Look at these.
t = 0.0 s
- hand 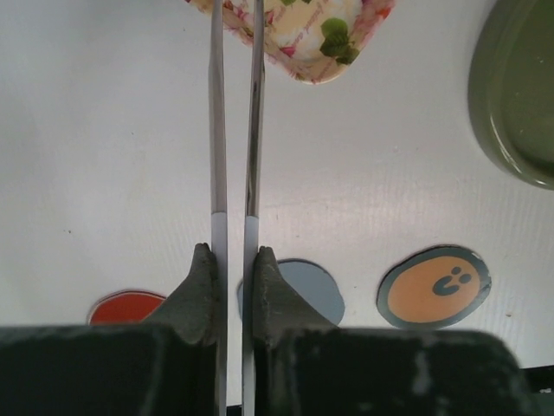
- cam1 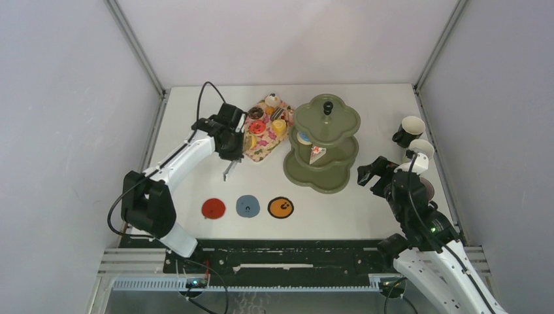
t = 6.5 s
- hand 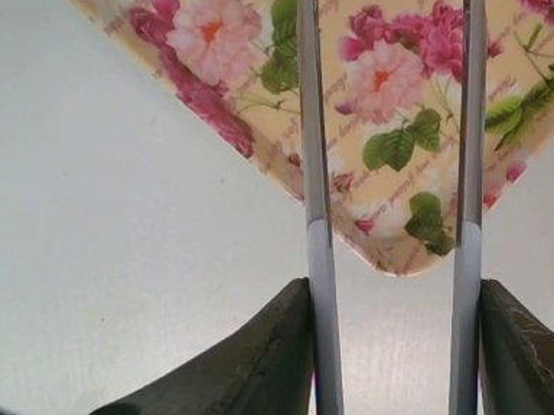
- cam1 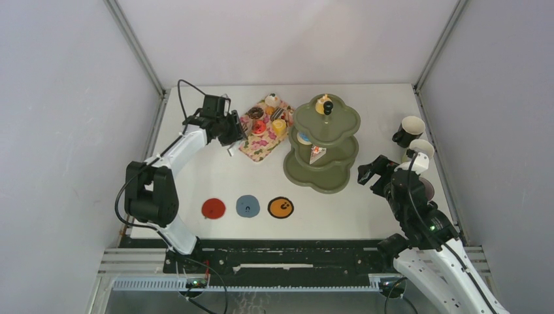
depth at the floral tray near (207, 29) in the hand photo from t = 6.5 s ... 22.8 centimeters
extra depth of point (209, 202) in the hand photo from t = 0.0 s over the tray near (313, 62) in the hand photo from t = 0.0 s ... 3.6 centimeters
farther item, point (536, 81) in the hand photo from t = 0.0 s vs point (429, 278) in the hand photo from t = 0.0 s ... point (429, 278) in the hand photo from t = 0.0 s
